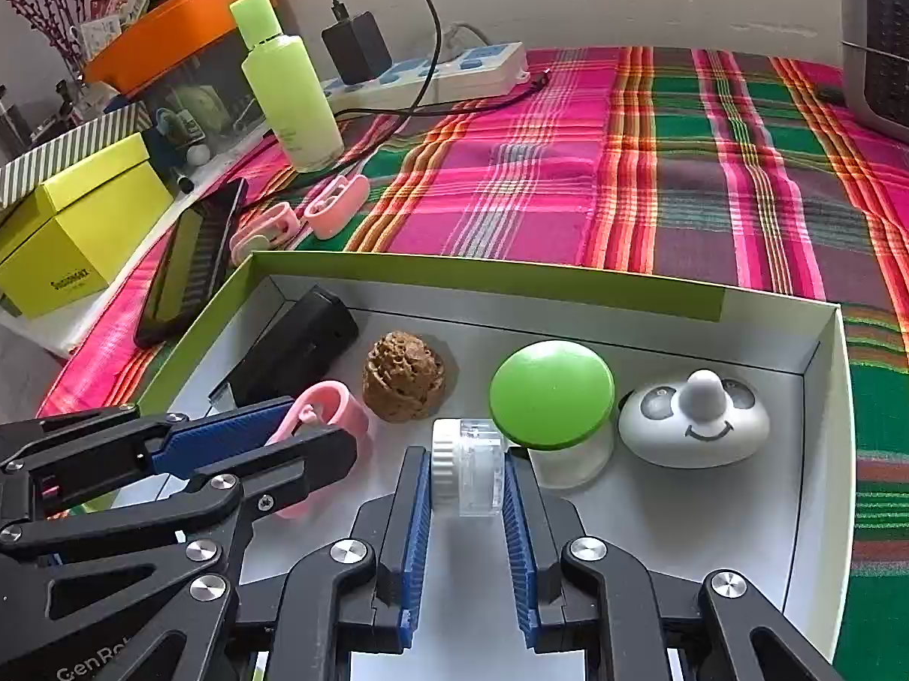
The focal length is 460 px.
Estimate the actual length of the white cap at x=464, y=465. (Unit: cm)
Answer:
Looks like 2.6cm.
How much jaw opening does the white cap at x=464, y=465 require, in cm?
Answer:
It measures about 1.8cm.
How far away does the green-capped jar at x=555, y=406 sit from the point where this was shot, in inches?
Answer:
The camera is 4.6in from the green-capped jar at x=555, y=406.
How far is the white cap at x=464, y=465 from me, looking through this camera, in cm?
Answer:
The depth is 11.3cm.
